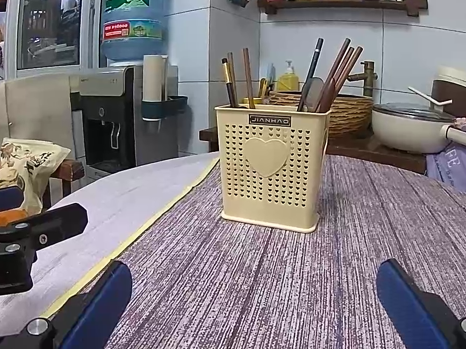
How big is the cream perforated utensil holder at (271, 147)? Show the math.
Actual size ≈ 15.9 cm
Edges: (263, 225), (272, 105)
Size in pixels = √((272 − 263)² + (225 − 105)²) = 120 px
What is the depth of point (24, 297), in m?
0.22
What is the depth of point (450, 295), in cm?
24.5
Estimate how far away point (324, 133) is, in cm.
35.5
